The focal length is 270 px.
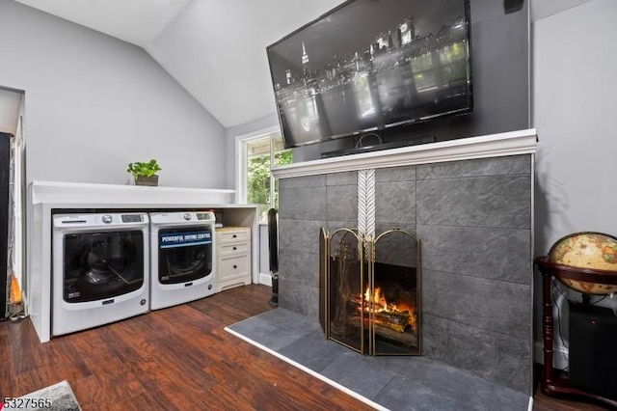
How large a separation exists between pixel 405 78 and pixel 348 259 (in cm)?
132

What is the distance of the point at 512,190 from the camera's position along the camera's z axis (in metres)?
1.48

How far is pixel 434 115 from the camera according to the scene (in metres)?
1.83

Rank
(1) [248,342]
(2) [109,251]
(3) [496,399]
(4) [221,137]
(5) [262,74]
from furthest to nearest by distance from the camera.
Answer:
(4) [221,137], (5) [262,74], (2) [109,251], (1) [248,342], (3) [496,399]

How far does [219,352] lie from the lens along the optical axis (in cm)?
189

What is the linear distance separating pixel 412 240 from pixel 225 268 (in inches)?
90.7

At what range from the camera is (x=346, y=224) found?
218cm

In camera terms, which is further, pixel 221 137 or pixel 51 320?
pixel 221 137

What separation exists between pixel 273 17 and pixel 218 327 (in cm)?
281

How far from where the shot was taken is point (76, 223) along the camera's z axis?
2.19m

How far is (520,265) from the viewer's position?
4.77 ft

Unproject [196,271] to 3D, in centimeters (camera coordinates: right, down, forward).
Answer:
(-120, 71, 293)

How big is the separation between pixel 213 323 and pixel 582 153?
289cm

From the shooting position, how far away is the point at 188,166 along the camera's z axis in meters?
3.90

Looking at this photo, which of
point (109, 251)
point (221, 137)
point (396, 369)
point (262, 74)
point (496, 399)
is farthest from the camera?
point (221, 137)

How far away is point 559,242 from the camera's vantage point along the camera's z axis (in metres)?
1.50

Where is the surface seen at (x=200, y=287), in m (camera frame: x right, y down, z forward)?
(-1.17, 0.88, 2.96)

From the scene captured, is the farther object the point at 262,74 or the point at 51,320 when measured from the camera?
the point at 262,74

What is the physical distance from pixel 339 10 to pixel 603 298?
253 cm

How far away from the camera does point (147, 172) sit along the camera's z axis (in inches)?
128

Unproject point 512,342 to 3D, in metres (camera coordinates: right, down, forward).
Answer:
(1.10, 0.74, 1.48)

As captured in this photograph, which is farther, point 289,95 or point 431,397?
point 289,95

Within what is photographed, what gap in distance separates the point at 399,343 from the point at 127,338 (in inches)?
80.1
